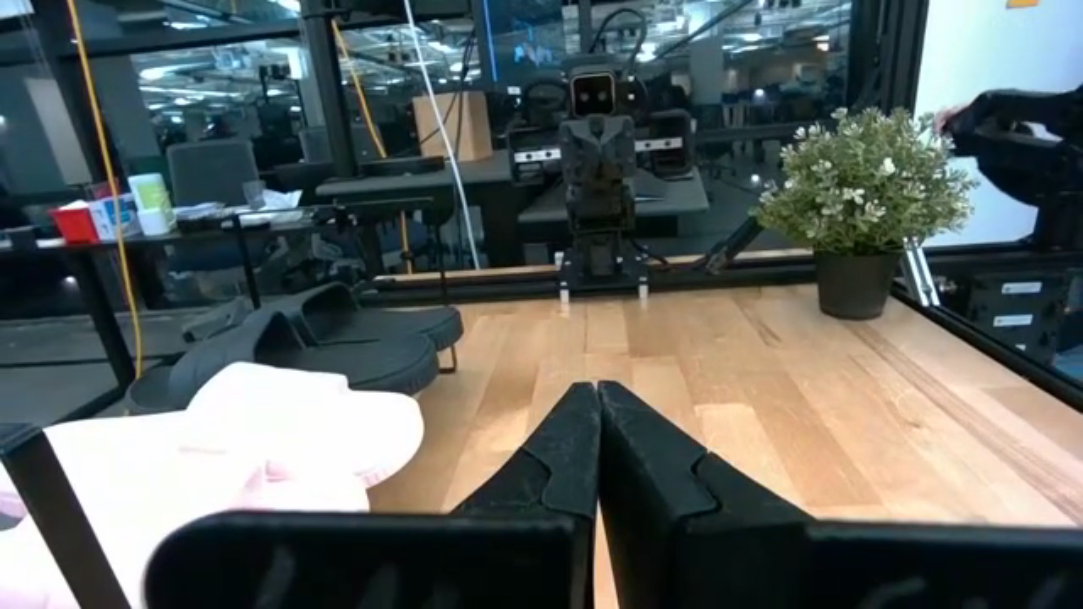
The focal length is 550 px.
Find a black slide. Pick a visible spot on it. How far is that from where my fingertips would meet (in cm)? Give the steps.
Where the fingertips would meet: at (597, 406), depth ≈ 11.0 cm
Black slide: at (381, 364), depth ≈ 42.9 cm
Ahead = object depth - fingertip depth = 42.9 - 11.0 = 31.9 cm
Right of the fingertips ≈ -13.9 cm
Down from the fingertips ≈ 2.3 cm
Total distance = sqrt(ahead^2 + right^2 + down^2) = sqrt(31.9^2 + (-13.9)^2 + 2.3^2) = 34.9 cm
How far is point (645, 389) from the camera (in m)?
0.505
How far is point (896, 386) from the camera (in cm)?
47.0
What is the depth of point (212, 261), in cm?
329.6
